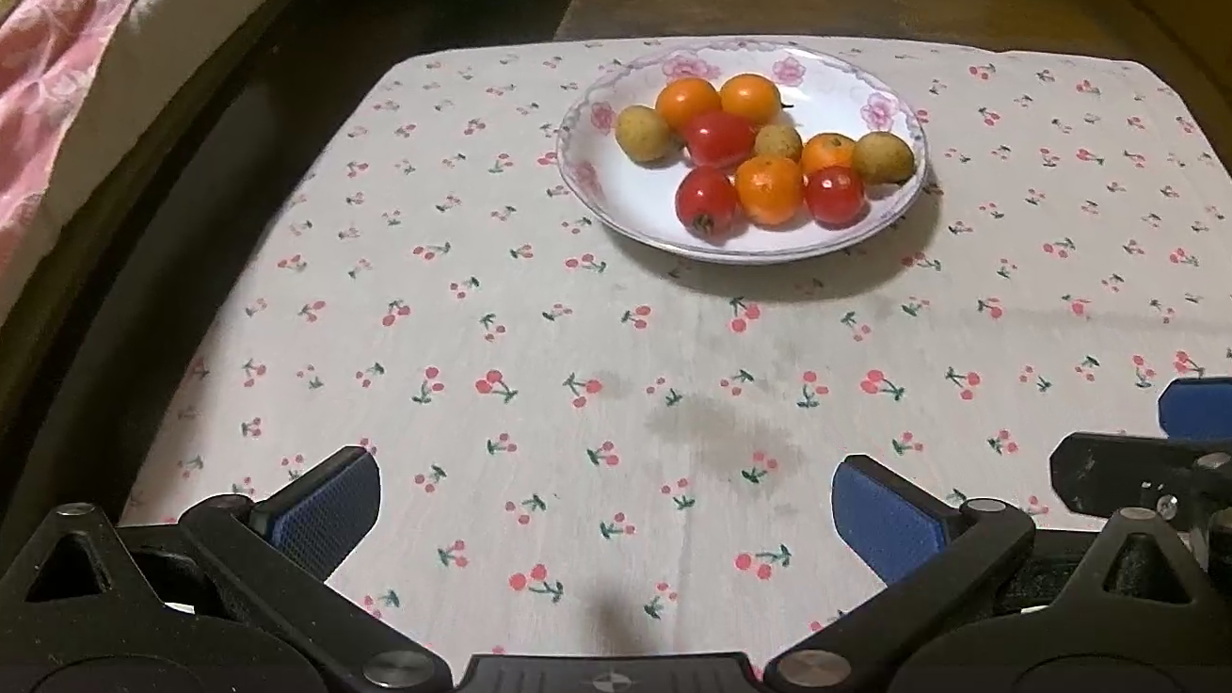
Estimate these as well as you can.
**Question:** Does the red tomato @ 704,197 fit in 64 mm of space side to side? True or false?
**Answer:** true

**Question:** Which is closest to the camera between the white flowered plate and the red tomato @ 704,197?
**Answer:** the red tomato

